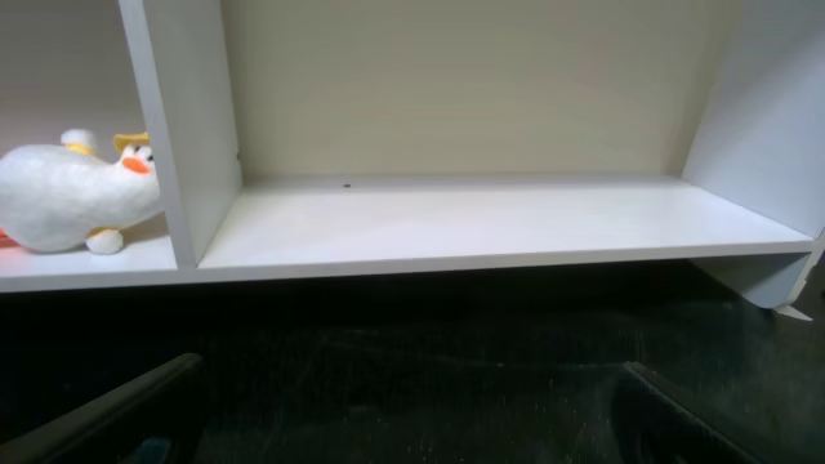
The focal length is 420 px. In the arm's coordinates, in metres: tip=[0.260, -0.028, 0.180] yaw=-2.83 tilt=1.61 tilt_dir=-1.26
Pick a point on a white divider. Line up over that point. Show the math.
White divider: at (173, 26)
Where the gripper would land: below the picture
Offset right in the picture ~ -0.159 m
Offset up in the picture ~ 0.225 m
Picture right, in the arm's axes = (cos(yaw), sin(yaw)) = (cos(-2.83), sin(-2.83)) = (-0.952, -0.307)
Picture up, in the arm's axes = (-sin(yaw), cos(yaw)) = (0.307, -0.952)
Move = offset right * picture right + offset up * picture up = -0.159 * (-0.952, -0.307) + 0.225 * (0.307, -0.952) = (0.220, -0.165) m
New position = tip + move = (0.260, -0.028) + (0.220, -0.165) = (0.480, -0.193) m
Length of the move = sqrt(0.220**2 + (-0.165)**2) = 0.275 m
Lined up already (within 0.02 m)? 0.275 >= 0.02, so no
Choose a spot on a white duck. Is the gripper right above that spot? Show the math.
White duck: at (75, 197)
Where the gripper would land: below the picture
Offset right in the picture ~ -0.230 m
Offset up in the picture ~ 0.186 m
Picture right, in the arm's axes = (cos(yaw), sin(yaw)) = (cos(-2.83), sin(-2.83)) = (-0.952, -0.307)
Picture up, in the arm's axes = (-sin(yaw), cos(yaw)) = (0.307, -0.952)
Move = offset right * picture right + offset up * picture up = -0.230 * (-0.952, -0.307) + 0.186 * (0.307, -0.952) = (0.276, -0.106) m
New position = tip + move = (0.260, -0.028) + (0.276, -0.106) = (0.536, -0.134) m
Length of the move = sqrt(0.276**2 + (-0.106)**2) = 0.296 m
Lined up (within 0.02 m)? 0.296 >= 0.02, so no
